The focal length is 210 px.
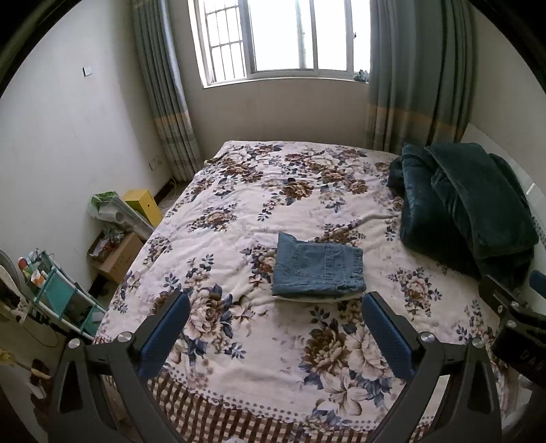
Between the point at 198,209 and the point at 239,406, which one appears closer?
the point at 239,406

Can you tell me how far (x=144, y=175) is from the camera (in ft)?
5.581

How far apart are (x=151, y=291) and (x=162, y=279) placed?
71 mm

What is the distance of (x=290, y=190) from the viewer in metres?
1.052

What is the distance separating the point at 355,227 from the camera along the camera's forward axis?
2.798ft

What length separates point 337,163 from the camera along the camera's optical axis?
1.186 m

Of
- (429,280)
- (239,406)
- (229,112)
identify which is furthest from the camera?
(229,112)

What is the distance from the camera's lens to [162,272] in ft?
2.514

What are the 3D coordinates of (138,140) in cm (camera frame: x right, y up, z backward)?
(-126.8, 83.4, -151.1)

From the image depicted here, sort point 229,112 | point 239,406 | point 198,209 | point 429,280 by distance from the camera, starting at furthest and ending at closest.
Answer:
point 229,112 > point 198,209 > point 429,280 > point 239,406

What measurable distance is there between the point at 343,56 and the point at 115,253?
2.285 metres

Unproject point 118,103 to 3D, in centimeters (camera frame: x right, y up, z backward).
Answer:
(-132.2, 107.6, -115.4)

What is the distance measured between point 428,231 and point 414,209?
0.111 m

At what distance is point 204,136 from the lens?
1.789 m

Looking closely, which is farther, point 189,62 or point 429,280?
point 189,62

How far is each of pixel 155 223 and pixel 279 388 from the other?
1609 mm

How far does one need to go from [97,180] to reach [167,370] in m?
1.555

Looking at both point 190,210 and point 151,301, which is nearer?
point 151,301

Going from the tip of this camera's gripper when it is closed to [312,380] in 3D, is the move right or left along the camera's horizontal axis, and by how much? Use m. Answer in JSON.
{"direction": "right", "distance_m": 0.108}

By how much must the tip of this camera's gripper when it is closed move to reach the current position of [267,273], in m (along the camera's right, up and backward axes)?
(-0.025, -0.120, -0.597)

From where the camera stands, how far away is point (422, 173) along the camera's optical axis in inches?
30.63

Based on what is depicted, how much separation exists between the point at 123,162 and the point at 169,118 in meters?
0.576

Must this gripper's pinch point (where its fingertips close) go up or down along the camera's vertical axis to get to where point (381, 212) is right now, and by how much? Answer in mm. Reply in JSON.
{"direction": "up", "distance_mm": 120}

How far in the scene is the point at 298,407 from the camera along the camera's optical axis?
16.26 inches

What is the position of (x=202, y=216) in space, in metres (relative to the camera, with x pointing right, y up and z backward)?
(-0.352, 0.064, -0.982)

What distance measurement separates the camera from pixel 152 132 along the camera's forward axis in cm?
164.5

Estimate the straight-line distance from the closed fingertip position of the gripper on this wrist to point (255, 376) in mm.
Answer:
523
